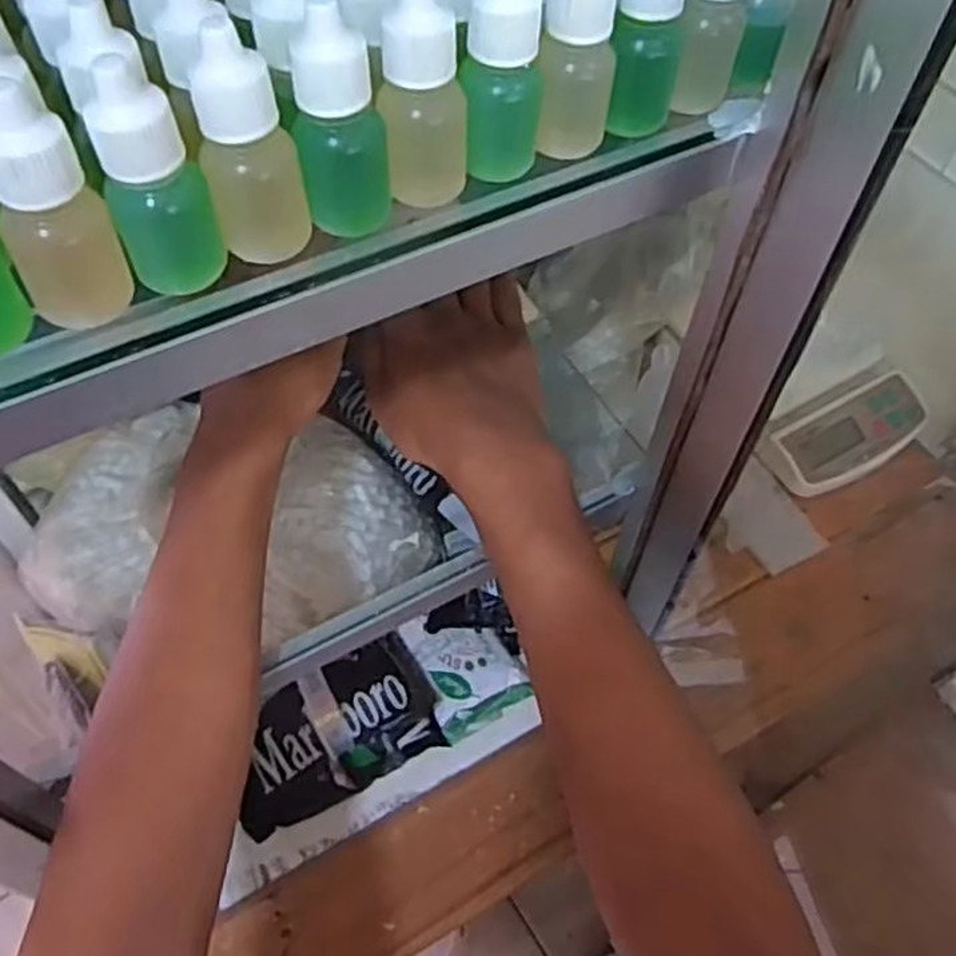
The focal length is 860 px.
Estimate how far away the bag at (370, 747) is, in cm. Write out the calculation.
Edge pixels: (241, 802), (436, 698)
True span ≈ 14.1 cm
Span in pixels = √((436 − 241)² + (802 − 698)²) = 221 px
Depth = focal length × true span / span in pixels = 860 × 14.1 / 221 = 54.9 cm
